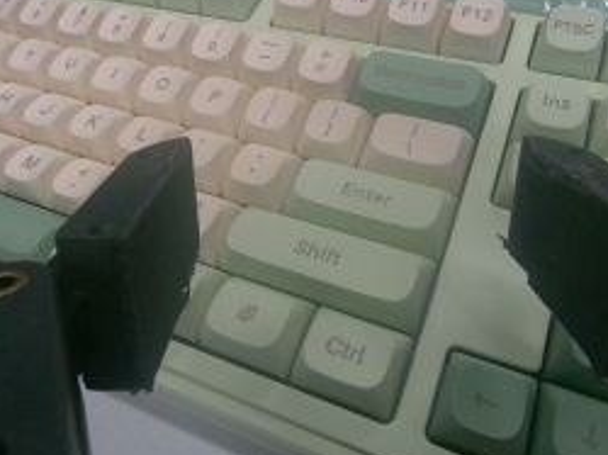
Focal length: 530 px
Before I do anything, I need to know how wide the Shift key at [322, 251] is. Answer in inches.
Approximately 0.6 inches.

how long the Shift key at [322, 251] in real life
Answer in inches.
Somewhere around 1.9 inches.

